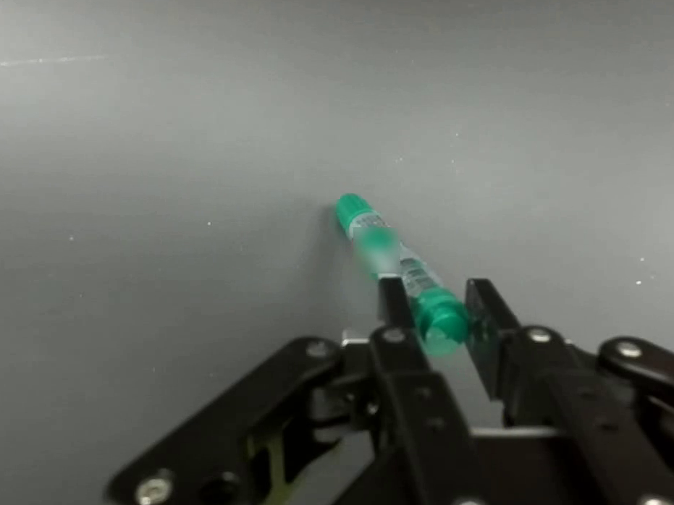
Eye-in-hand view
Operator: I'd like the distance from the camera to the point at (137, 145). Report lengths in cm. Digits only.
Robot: 27.5
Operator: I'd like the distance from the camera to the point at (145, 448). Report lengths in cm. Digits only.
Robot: 27.9
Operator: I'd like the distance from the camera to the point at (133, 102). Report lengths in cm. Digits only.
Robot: 27.5
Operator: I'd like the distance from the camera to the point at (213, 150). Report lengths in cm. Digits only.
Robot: 27.7
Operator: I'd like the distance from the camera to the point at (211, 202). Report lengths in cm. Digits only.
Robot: 27.8
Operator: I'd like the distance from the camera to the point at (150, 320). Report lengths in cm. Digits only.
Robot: 27.7
